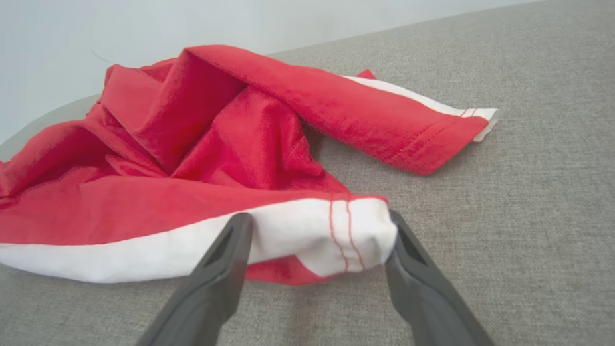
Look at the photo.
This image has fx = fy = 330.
In camera coordinates, the spot at pixel <559, 319> has a depth of 97 mm.
Measured in 3D, the distance from the spot at pixel <306, 233> to the spot at pixel <376, 308> is 45 mm.
Given the spot at pixel <440, 225> and the spot at pixel <306, 233>, the farther one from the lens is the spot at pixel <440, 225>.
The spot at pixel <294, 158> lies at roughly 160 mm from the camera.
Taking depth into account, the spot at pixel <440, 225> and the spot at pixel <598, 218> are 57 mm apart.
Given the spot at pixel <598, 218> and the spot at pixel <473, 94>, the farther one from the lens is the spot at pixel <473, 94>.
The z-distance from the camera to the spot at pixel <376, 308> is 120 mm.
